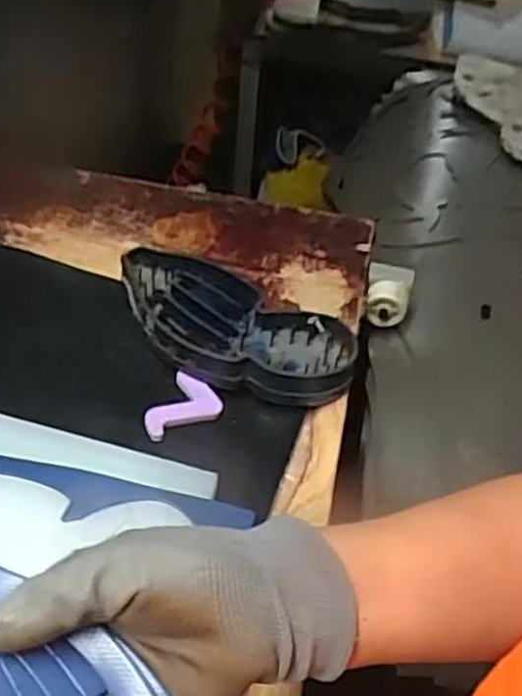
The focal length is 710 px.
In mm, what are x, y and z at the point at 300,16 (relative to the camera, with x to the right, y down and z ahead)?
(55, -556, 1520)

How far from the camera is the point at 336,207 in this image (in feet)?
3.670

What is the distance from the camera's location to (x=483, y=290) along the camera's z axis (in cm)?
87.3

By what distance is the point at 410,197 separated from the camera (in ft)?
3.367

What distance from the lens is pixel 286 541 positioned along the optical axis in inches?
10.57

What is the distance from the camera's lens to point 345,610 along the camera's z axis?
0.268 m

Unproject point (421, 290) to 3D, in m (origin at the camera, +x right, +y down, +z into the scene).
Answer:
(0.176, -0.048, 0.877)

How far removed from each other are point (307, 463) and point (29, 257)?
34.1cm

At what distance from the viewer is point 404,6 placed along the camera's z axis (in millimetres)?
1566

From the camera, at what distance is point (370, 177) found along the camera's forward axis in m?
1.130

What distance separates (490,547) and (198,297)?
0.397m

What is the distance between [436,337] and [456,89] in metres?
0.499

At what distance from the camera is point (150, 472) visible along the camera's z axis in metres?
0.515

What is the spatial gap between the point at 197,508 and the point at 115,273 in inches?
11.69

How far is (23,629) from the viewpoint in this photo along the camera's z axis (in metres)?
0.223

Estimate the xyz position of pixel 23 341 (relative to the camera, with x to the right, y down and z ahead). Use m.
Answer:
(-0.216, 0.000, 0.650)
